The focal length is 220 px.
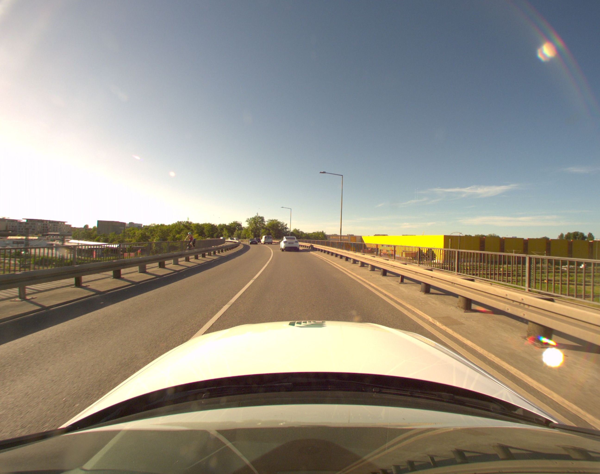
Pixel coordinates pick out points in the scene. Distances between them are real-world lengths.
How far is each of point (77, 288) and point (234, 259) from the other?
31.3 feet

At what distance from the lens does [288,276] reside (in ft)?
28.1

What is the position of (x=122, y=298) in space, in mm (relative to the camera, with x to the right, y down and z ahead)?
(-4670, 1586, 5776)

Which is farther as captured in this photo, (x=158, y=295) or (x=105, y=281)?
(x=105, y=281)

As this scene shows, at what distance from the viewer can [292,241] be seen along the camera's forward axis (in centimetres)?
2322

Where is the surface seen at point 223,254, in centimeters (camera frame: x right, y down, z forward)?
(-689, 159, 1921)

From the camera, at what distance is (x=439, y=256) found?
9311 mm

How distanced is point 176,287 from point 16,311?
3084mm

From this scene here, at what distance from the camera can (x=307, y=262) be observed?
43.7ft

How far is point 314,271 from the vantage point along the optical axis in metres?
10.0

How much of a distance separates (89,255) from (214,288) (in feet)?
24.2

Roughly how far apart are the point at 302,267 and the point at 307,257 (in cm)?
547

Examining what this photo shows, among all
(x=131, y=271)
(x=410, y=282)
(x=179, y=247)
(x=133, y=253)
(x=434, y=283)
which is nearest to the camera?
(x=434, y=283)

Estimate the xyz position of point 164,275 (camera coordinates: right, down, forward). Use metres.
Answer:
(-5.68, 1.62, 9.15)

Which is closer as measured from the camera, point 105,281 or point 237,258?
point 105,281

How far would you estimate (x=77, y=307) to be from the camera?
5090 millimetres

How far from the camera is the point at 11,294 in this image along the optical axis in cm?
546

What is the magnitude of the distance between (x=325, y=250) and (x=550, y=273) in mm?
15520

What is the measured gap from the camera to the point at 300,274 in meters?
9.08

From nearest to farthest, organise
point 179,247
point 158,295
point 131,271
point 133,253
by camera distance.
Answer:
point 158,295
point 131,271
point 133,253
point 179,247

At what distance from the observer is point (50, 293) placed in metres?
5.78

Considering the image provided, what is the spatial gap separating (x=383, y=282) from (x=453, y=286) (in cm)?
279

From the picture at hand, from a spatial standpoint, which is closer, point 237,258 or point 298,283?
point 298,283
